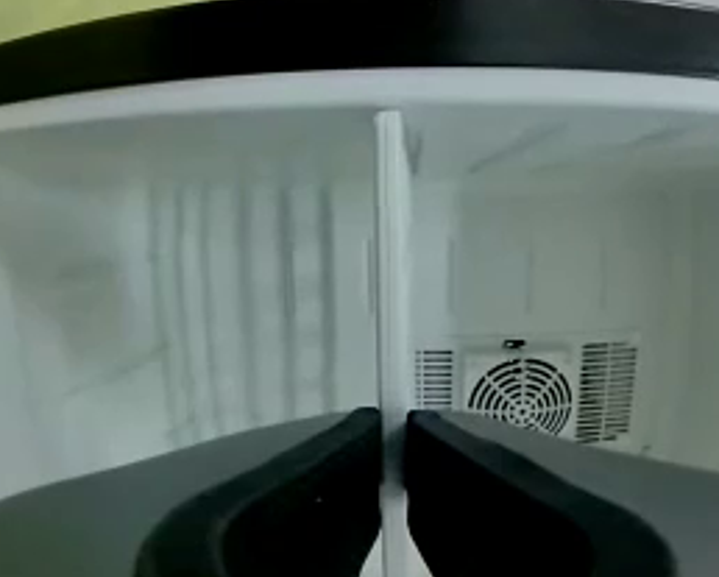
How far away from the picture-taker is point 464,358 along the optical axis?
1.031ft

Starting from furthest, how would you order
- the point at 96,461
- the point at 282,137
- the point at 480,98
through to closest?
the point at 96,461 → the point at 282,137 → the point at 480,98

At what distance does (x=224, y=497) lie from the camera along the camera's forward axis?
73 millimetres

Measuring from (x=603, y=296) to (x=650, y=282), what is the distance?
4.2 cm

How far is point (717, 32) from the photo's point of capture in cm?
7.2

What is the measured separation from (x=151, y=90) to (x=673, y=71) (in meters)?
0.133

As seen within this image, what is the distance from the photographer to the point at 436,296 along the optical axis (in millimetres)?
308

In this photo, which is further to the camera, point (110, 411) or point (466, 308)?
point (466, 308)

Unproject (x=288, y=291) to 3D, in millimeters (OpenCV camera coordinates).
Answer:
(-49, 3, 293)

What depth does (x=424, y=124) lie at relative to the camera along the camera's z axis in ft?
0.383

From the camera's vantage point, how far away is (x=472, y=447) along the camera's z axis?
0.091m

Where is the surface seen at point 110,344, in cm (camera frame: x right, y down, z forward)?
(-14.0, 3.5, 22.5)

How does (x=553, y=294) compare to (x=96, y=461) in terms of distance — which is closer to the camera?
(x=96, y=461)

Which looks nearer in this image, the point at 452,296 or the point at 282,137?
the point at 282,137

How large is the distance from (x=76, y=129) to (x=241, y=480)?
4.69 inches

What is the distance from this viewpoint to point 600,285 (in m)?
0.291

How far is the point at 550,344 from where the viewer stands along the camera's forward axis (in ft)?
0.997

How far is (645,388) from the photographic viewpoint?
30.3cm

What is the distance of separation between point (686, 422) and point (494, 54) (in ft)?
1.149

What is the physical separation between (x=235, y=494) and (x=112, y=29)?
116mm

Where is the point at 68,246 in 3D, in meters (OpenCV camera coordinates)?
(-0.145, -0.016, 0.190)

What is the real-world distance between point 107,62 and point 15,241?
0.118m

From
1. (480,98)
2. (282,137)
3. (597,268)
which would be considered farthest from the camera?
(597,268)
